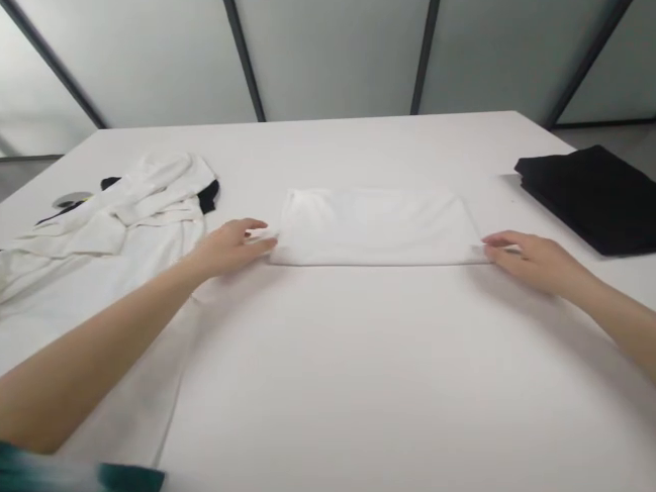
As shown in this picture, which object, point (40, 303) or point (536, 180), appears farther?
point (536, 180)

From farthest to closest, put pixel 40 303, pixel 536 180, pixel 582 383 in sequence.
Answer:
pixel 536 180
pixel 40 303
pixel 582 383

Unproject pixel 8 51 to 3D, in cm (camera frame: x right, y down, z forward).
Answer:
(-163.6, -131.2, 146.1)

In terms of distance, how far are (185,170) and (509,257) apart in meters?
0.625

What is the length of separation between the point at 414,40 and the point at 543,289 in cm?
193.0

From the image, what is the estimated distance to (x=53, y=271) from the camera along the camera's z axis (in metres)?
0.463

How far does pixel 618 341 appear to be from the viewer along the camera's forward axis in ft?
1.094

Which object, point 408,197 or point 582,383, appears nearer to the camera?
point 582,383

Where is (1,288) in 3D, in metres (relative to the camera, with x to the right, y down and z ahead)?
(-0.422, 0.068, 0.440)

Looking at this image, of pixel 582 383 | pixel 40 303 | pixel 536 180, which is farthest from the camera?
pixel 536 180

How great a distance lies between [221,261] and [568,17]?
2300 millimetres

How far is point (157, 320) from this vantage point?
34.8 cm

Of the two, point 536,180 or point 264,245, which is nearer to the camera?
point 264,245

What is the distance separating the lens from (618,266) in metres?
0.457

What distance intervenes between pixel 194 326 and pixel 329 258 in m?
0.200

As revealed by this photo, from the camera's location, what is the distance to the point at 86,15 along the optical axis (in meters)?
1.352

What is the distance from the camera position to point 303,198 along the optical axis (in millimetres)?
548

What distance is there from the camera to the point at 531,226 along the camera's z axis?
49.9cm

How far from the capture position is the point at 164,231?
0.529m

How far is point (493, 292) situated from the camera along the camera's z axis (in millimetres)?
430

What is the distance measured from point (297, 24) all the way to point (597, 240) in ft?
5.961

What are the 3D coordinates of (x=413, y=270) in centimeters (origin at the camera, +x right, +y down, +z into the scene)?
(12.2, 4.4, 45.9)

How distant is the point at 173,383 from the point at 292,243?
0.813 feet
